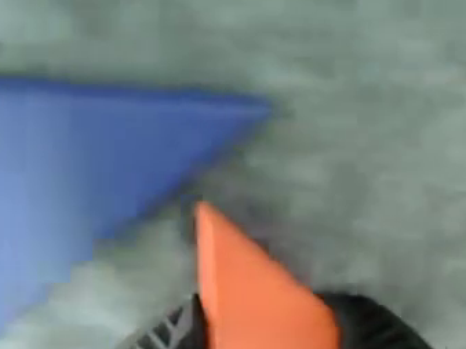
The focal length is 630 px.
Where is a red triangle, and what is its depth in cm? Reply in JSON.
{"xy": [273, 335], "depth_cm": 11.0}
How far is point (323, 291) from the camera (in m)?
0.117
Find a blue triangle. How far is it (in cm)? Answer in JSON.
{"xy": [65, 163], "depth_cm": 9.4}
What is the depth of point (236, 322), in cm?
10.7
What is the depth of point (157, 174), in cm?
9.6
